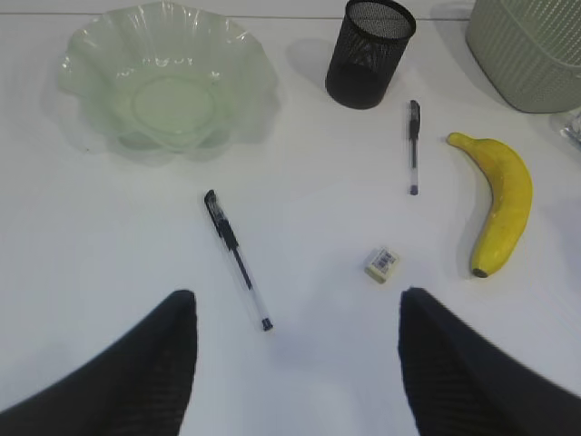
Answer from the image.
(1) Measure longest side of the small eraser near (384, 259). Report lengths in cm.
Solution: 3 centimetres
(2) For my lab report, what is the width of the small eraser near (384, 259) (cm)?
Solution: 2 centimetres
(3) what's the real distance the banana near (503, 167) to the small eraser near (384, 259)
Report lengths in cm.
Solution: 19 centimetres
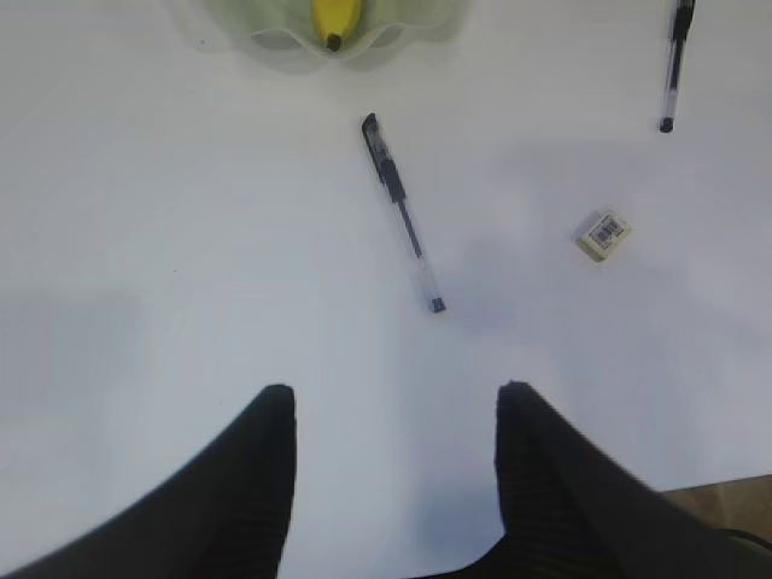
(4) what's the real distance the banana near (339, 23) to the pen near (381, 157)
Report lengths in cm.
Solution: 9 centimetres
